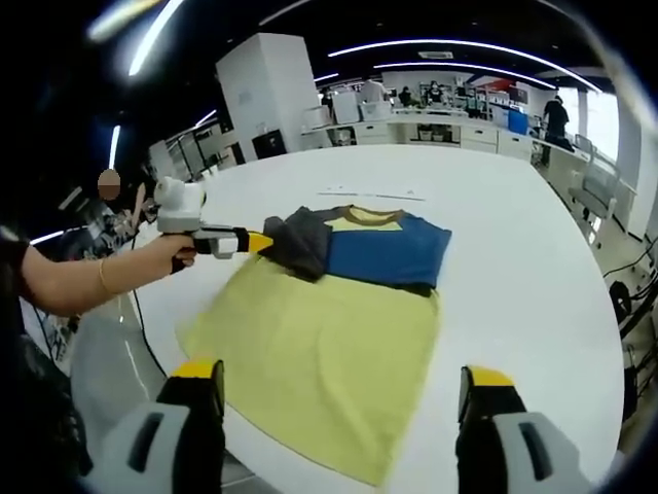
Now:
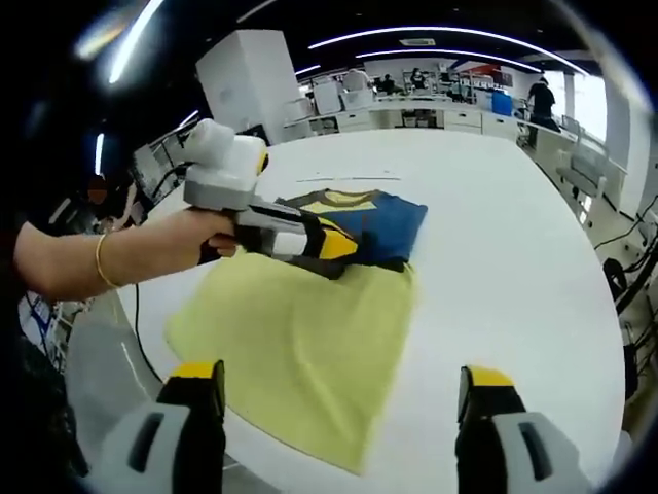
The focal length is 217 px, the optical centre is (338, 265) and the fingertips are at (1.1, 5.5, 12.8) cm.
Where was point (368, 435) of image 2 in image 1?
[393, 453]
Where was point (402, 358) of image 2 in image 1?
[426, 381]
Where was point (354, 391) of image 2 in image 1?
[378, 410]
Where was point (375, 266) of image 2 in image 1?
[402, 289]
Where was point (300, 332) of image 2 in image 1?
[325, 349]
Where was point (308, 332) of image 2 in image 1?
[333, 350]
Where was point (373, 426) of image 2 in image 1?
[398, 445]
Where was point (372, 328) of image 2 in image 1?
[398, 351]
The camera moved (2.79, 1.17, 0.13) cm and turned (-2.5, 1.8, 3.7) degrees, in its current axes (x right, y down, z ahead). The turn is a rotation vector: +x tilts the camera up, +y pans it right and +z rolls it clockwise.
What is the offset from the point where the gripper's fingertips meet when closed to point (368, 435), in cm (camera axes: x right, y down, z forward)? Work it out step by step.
In image 1: (393, 453)
Lens distortion: too large to triangulate
Depth ≈ 14.4 cm
Right of the camera ≈ 2.6 cm
Down from the camera ≈ 14.7 cm
Offset = (right, down, depth) - fingertips = (2.6, 14.7, 14.4) - (1.1, 5.5, 12.8) = (1.5, 9.2, 1.6) cm
Between the fingers? no
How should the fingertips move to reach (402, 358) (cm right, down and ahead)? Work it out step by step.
In image 1: (426, 381)
Lens distortion: too large to triangulate
Depth ≈ 19.1 cm
Right of the camera ≈ 6.2 cm
Down from the camera ≈ 9.1 cm
Offset = (right, down, depth) - fingertips = (6.2, 9.1, 19.1) - (1.1, 5.5, 12.8) = (5.1, 3.6, 6.3) cm
Between the fingers? no
